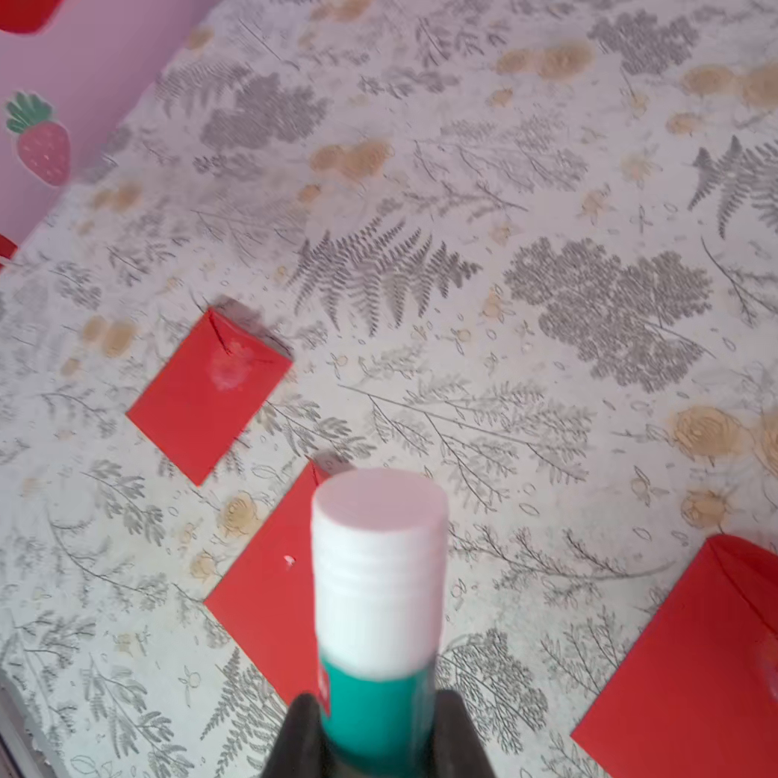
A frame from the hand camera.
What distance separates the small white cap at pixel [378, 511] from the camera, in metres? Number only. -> 0.072
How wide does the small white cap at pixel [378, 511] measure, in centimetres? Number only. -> 1.9
